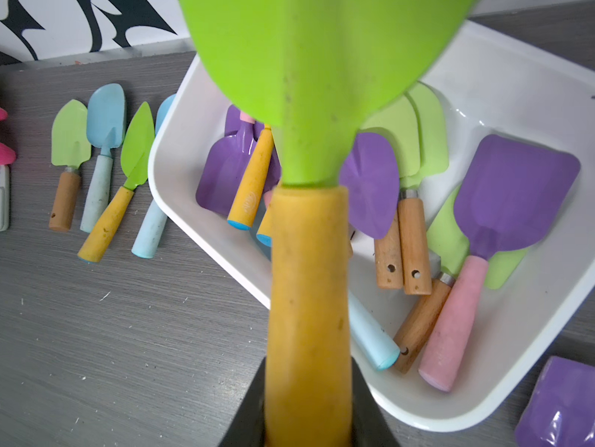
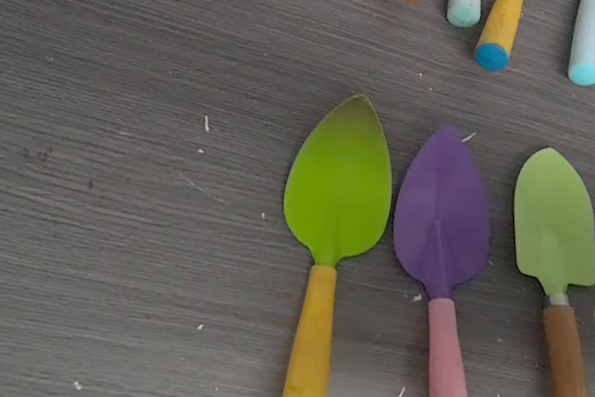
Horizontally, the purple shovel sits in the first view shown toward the right.
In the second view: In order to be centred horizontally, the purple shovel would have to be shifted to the left.
